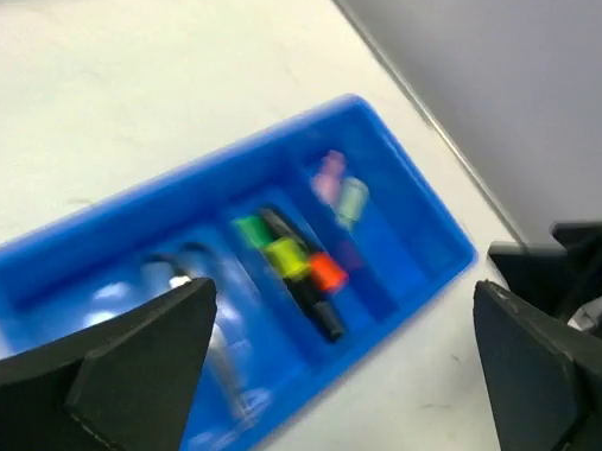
the tray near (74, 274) from gripper fingertips - 0.30 m
